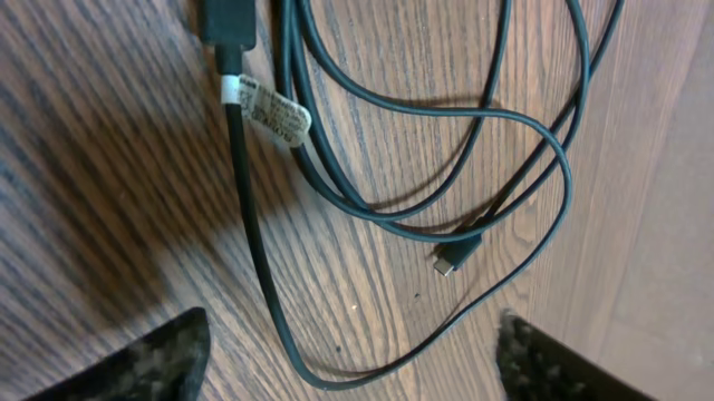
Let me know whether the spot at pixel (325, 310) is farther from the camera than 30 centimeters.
No.
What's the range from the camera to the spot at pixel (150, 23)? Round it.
About 8 centimeters.
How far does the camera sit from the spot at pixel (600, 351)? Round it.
About 60 centimeters.
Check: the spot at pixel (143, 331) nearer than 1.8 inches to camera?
No.
